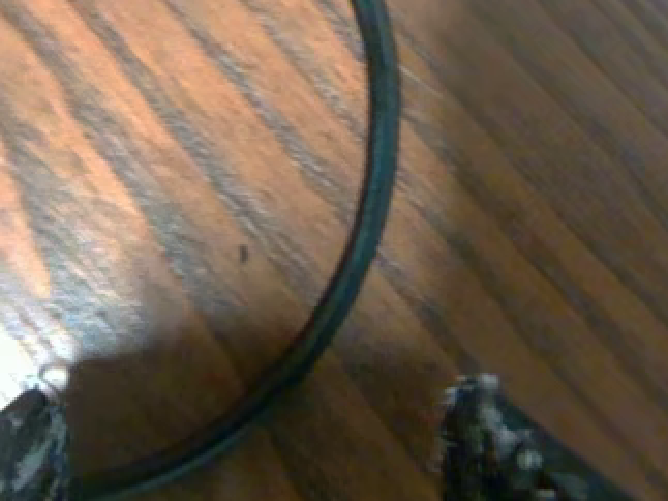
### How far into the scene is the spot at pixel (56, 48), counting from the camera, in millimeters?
104 mm

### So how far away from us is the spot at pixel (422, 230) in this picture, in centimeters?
11.1 cm

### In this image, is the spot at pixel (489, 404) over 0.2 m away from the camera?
no

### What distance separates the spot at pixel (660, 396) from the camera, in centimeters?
11.5 cm

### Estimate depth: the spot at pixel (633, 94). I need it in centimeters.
11.9 cm

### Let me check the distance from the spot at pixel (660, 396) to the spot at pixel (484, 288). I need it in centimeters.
3.2 cm

